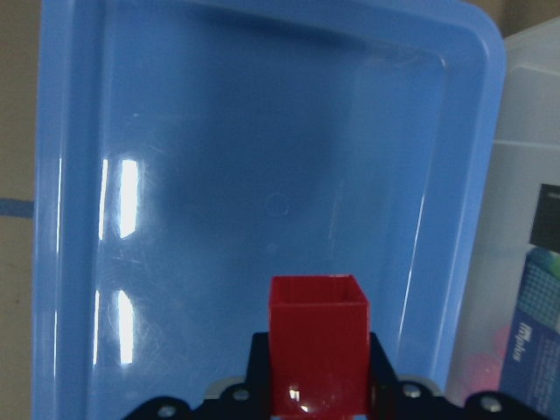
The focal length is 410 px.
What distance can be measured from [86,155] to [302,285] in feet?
0.466

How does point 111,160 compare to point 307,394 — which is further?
point 111,160

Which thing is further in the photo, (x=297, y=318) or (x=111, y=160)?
(x=111, y=160)

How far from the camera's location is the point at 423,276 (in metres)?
0.295

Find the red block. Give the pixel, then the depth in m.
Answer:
[317,336], 0.129 m

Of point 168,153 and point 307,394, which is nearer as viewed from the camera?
point 307,394

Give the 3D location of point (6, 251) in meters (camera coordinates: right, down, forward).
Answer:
(-0.152, 0.022, 0.223)

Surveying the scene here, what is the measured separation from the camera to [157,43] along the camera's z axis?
8.88 inches

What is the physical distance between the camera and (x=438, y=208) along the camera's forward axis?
0.285 metres

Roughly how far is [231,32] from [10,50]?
0.115 metres

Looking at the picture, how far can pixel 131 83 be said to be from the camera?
226mm

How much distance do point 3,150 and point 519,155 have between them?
29.5cm

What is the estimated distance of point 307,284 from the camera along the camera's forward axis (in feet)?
0.524

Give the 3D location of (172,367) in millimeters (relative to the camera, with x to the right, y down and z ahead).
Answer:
(-71, 101, 263)

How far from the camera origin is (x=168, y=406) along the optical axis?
0.106 m

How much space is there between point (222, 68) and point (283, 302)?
147 mm

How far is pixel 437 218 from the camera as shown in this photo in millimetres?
286

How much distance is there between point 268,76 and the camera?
0.244 meters
